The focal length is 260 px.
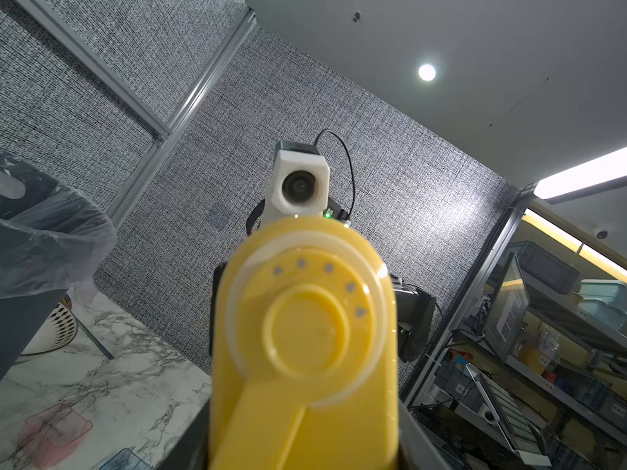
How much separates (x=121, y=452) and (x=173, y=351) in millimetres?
304

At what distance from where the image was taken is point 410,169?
2.663 feet

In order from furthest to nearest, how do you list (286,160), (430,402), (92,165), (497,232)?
(497,232)
(430,402)
(92,165)
(286,160)

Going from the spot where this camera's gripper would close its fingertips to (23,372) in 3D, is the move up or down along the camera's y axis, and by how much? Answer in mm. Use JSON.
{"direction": "down", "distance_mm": 142}

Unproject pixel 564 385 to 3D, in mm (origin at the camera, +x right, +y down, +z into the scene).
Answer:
(1528, 863, 1684)

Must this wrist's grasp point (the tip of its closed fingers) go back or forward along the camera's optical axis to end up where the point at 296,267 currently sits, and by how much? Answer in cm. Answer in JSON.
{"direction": "back", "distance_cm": 3.1}

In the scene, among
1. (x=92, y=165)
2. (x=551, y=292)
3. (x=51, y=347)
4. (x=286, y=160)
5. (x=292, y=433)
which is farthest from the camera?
(x=551, y=292)

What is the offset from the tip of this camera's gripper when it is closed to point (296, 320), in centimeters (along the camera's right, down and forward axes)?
(0.2, -3.3, -3.4)

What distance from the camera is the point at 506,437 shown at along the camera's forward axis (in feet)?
1.817

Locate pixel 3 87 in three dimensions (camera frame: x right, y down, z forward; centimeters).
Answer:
(-53.6, -24.0, 42.5)

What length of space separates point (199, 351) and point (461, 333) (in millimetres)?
733

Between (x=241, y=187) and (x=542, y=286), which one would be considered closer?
(x=241, y=187)

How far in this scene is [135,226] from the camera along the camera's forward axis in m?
0.773

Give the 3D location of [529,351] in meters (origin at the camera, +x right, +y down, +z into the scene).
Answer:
(1.330, 0.675, 1.700)

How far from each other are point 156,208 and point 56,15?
453 mm

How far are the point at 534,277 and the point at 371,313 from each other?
6.779 ft

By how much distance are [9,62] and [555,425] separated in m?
2.950

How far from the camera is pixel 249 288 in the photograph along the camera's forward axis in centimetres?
6.3

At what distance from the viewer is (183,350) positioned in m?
0.742

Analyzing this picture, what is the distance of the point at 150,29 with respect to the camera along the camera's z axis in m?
0.604

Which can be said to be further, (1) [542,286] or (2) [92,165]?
(1) [542,286]

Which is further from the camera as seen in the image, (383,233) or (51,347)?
(383,233)

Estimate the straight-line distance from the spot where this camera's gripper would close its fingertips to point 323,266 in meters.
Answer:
0.055

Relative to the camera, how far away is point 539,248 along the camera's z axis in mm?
1676

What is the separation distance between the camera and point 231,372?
0.063m

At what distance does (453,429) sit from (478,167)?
1690 millimetres

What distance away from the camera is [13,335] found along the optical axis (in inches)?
8.12
